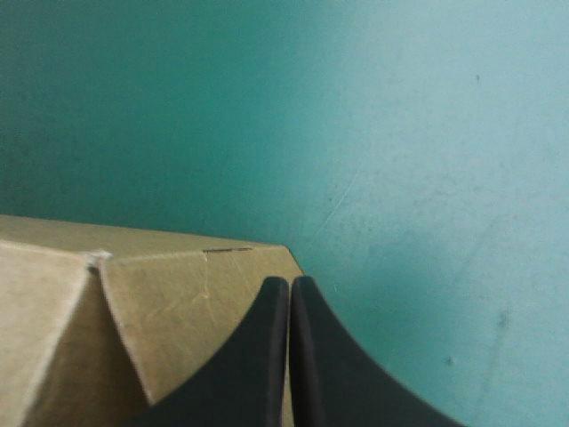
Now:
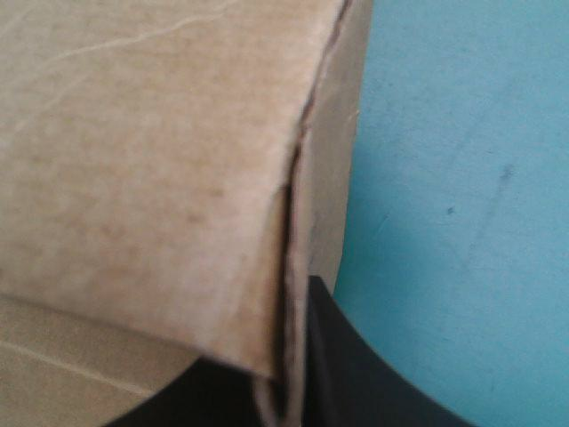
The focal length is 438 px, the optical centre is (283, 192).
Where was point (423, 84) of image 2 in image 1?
[403, 234]
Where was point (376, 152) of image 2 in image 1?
[364, 305]
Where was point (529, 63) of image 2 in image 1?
[506, 212]
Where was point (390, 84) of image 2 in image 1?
[371, 236]
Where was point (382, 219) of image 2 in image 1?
hidden
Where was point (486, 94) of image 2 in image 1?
[467, 244]
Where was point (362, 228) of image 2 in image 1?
hidden
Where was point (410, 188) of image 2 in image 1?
[402, 342]
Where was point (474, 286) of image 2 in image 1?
out of view
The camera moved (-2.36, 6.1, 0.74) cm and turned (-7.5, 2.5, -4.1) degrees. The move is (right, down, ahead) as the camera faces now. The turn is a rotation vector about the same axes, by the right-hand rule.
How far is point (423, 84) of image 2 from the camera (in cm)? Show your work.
In image 1: (403, 234)
Lens distortion: small
With the camera's turn undone = (403, 234) rotated by (7.5, -2.5, 4.1) degrees = (381, 184)
Disparity in y = 184 - 84 = 100 px
Pixels from centre = 184 - 192 = -8 px
Depth = (focal length * move down - pixels from centre * move ahead) / disparity = (438 * 6.1 - (-8) * 0.74) / 100 = (2671.8 - (-5.92)) / 100 = 2677.72 / 100 = 26.8 cm
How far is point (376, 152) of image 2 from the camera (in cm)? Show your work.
In image 1: (364, 305)
Lens distortion: small
With the camera's turn undone = (364, 305) rotated by (7.5, -2.5, 4.1) degrees = (337, 250)
Disparity in y = 250 - 152 = 98 px
Pixels from centre = 250 - 192 = 58 px
Depth = (focal length * move down - pixels from centre * move ahead) / disparity = (438 * 6.1 - 58 * 0.74) / 98 = (2671.8 - 42.92) / 98 = 2628.88 / 98 = 26.8 cm
